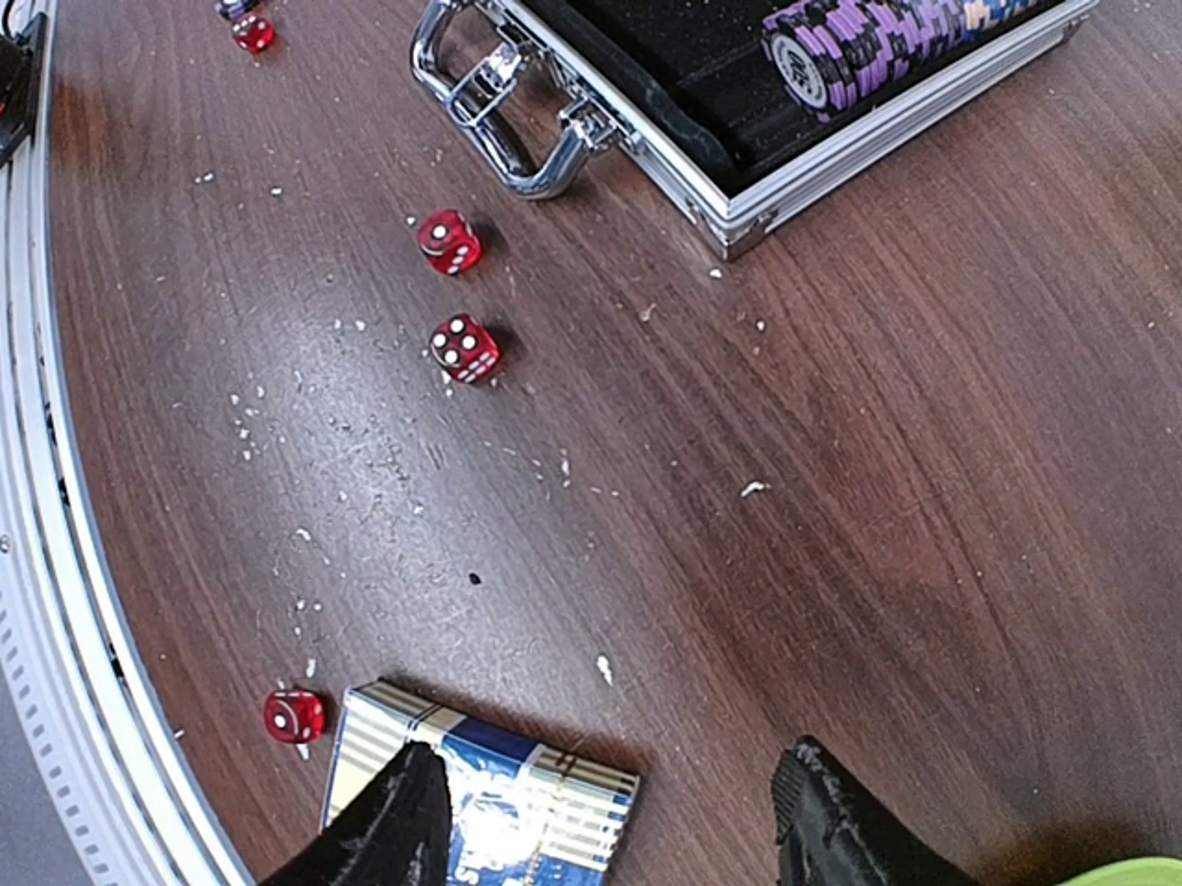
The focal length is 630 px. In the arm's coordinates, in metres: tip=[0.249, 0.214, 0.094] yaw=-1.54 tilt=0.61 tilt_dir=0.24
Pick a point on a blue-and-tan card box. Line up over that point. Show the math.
Blue-and-tan card box: at (540, 813)
Where the gripper would land: (652, 676)
Error right in the image ≈ -0.030 m
Error up in the image ≈ -0.038 m
Image right, in the arm's axes = (cos(yaw), sin(yaw)) = (cos(-1.54), sin(-1.54)) = (0.031, -1.000)
Image up, in the arm's axes = (-sin(yaw), cos(yaw)) = (1.000, 0.031)
Move = error right · image right + error up · image up = -0.030 · (0.031, -1.000) + (-0.038) · (1.000, 0.031) = (-0.039, 0.029) m
Target = tip + move = (0.249, 0.214) + (-0.039, 0.029) = (0.210, 0.243) m
Distance to move = √((-0.039)² + 0.029²) = 0.049 m
Already lined up (within 0.02 m)? 0.049 ≥ 0.02, so no
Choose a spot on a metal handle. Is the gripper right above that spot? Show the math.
Metal handle: at (470, 100)
Where the gripper would land: (652, 676)
Error right in the image ≈ -0.054 m
Error up in the image ≈ 0.191 m
Image right, in the arm's axes = (cos(yaw), sin(yaw)) = (cos(-1.54), sin(-1.54)) = (0.031, -1.000)
Image up, in the arm's axes = (-sin(yaw), cos(yaw)) = (1.000, 0.031)
Move = error right · image right + error up · image up = -0.054 · (0.031, -1.000) + 0.191 · (1.000, 0.031) = (0.189, 0.060) m
Target = tip + move = (0.249, 0.214) + (0.189, 0.060) = (0.438, 0.274) m
Distance to move = √(0.189² + 0.060²) = 0.198 m
Lined up (within 0.02 m)? 0.198 ≥ 0.02, so no
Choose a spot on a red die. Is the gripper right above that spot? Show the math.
Red die: at (466, 349)
Where the gripper would land: (652, 676)
Error right in the image ≈ -0.050 m
Error up in the image ≈ 0.097 m
Image right, in the arm's axes = (cos(yaw), sin(yaw)) = (cos(-1.54), sin(-1.54)) = (0.031, -1.000)
Image up, in the arm's axes = (-sin(yaw), cos(yaw)) = (1.000, 0.031)
Move = error right · image right + error up · image up = -0.050 · (0.031, -1.000) + 0.097 · (1.000, 0.031) = (0.095, 0.053) m
Target = tip + move = (0.249, 0.214) + (0.095, 0.053) = (0.344, 0.267) m
Distance to move = √(0.095² + 0.053²) = 0.109 m
Lined up (within 0.02 m)? 0.109 ≥ 0.02, so no
